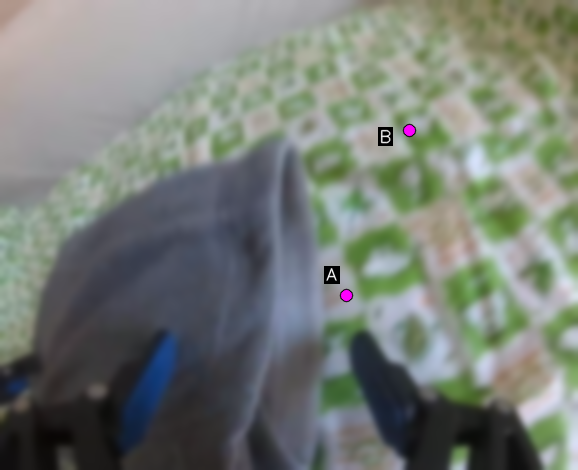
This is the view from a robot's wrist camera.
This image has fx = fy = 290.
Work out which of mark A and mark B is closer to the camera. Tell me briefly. That would be mark A.
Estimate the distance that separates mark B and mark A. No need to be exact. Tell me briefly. Close to 14 cm.
